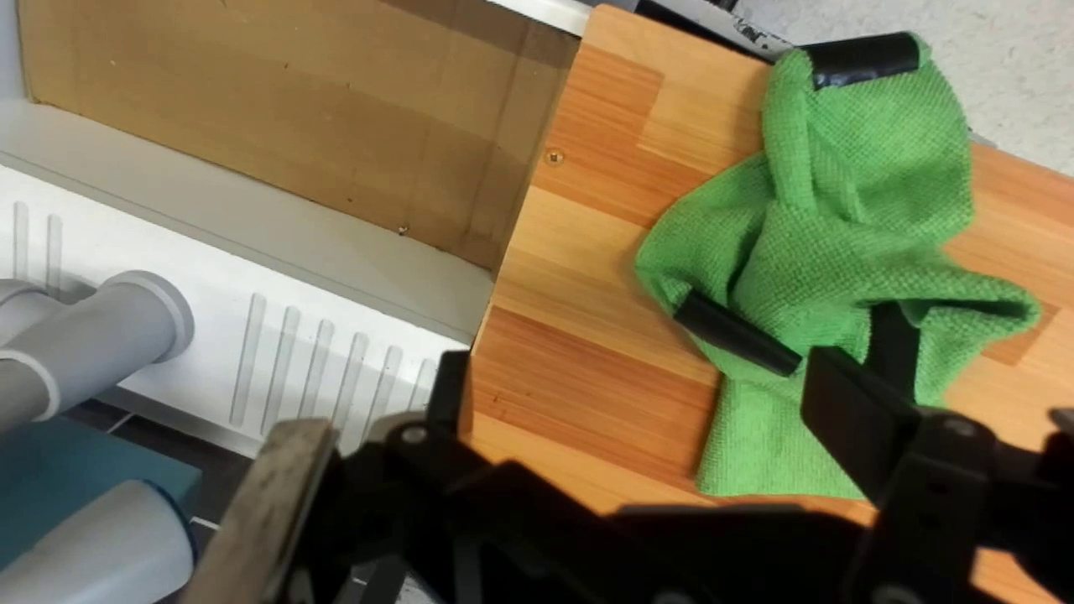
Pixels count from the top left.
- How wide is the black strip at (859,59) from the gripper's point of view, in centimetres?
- Roughly 1.7 centimetres
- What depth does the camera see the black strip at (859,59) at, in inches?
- Roughly 9.2 inches
